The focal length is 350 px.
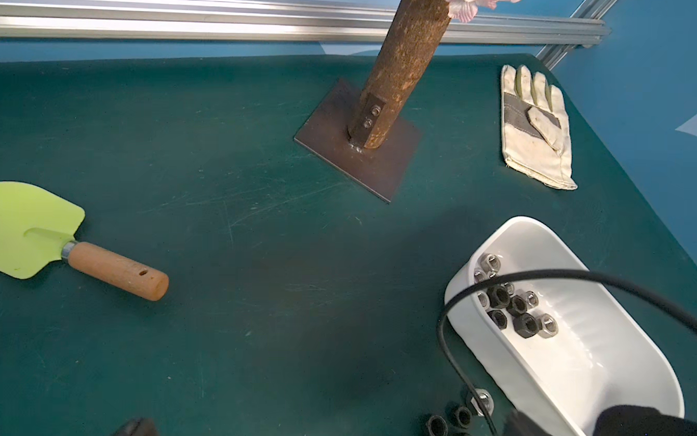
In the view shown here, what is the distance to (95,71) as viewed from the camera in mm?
366

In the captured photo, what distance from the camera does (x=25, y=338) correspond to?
9.73 inches

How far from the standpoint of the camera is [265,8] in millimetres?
386

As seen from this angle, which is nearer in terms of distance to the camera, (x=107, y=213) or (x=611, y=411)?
(x=611, y=411)

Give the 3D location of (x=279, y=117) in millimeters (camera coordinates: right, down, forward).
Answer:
(-87, -115, 427)

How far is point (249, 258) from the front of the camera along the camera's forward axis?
1.099ft

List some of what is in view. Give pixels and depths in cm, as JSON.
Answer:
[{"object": "storage box", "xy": [592, 358], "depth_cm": 43.3}, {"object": "trowel", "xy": [14, 230], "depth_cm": 27.1}]

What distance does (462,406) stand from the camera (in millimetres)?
348

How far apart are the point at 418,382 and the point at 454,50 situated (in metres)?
0.514

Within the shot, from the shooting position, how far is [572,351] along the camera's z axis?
42.8cm

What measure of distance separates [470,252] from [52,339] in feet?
1.383

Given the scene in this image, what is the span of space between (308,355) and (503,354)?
0.180 m

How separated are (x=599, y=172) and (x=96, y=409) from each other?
75.1 cm

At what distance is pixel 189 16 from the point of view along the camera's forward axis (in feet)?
1.143

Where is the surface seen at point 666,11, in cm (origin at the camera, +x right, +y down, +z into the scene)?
(52.5, -32.1, 61.4)

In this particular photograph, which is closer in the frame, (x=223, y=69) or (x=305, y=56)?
(x=223, y=69)

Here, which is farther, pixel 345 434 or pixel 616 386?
pixel 616 386

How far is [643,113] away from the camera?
2.168 ft
